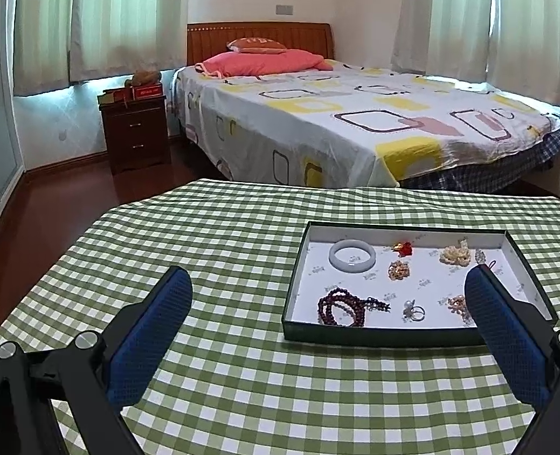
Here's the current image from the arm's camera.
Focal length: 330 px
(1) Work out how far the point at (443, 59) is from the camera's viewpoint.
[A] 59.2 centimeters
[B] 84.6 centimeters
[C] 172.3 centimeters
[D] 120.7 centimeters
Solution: [C]
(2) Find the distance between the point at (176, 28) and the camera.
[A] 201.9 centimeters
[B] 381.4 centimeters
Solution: [A]
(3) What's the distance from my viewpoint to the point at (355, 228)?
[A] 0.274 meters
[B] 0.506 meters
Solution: [B]
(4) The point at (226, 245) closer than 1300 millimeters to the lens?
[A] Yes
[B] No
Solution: [A]
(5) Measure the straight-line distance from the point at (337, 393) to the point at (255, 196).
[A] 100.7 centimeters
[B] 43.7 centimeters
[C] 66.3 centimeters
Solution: [B]
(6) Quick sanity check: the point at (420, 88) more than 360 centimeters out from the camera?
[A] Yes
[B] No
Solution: [B]
